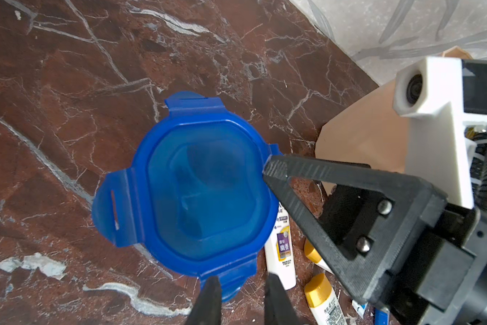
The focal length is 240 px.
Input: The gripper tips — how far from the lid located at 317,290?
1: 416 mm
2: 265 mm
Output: 2
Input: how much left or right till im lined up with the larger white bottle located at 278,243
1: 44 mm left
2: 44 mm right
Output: 2
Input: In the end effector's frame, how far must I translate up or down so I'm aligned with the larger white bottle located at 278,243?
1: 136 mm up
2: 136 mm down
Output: 2
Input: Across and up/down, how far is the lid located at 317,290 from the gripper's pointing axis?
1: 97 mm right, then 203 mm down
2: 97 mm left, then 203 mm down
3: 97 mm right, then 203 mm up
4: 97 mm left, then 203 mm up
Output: 1
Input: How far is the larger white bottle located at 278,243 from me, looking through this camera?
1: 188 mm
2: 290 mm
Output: 2
